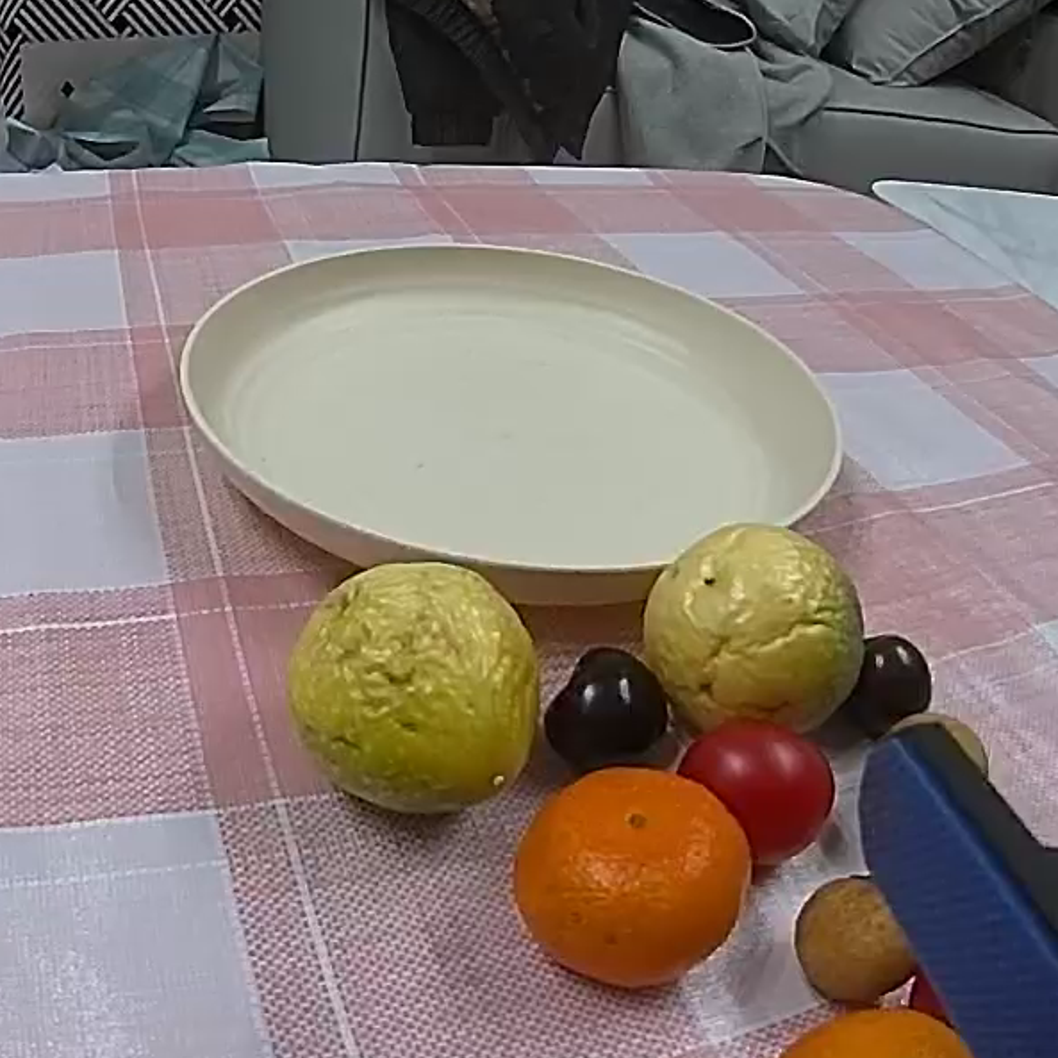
(1) Which is at a greater distance from the camera, the cream plate at (555, 425) or the yellow-green fruit at (416, 675)?
Solution: the cream plate
(2) What does the yellow-green fruit at (416, 675) measure across?
Solution: 4.6 cm
(3) Quick one: depth of the cherry tomato at (773, 780)?
Solution: 19.0 cm
